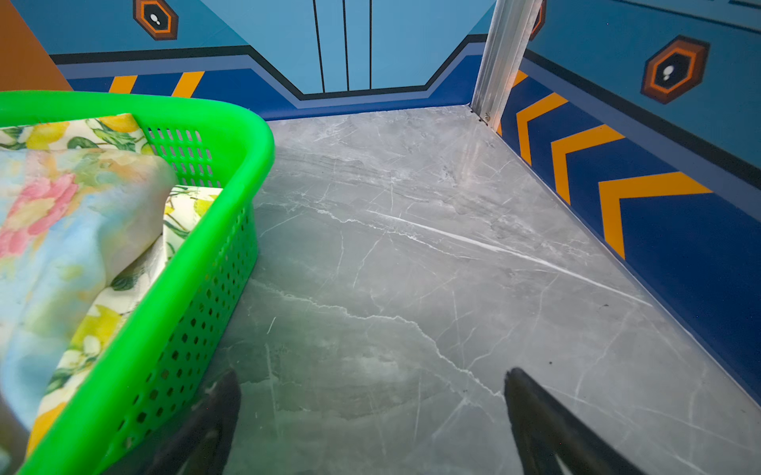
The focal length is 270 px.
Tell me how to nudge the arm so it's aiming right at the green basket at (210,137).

left 4.4 inches, up 2.3 inches

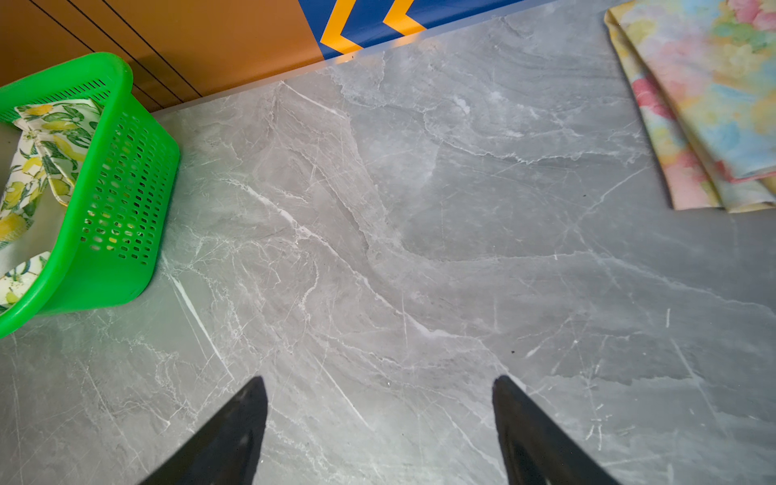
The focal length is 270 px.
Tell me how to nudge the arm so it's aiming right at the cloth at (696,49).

right 9.6 inches, up 4.4 inches

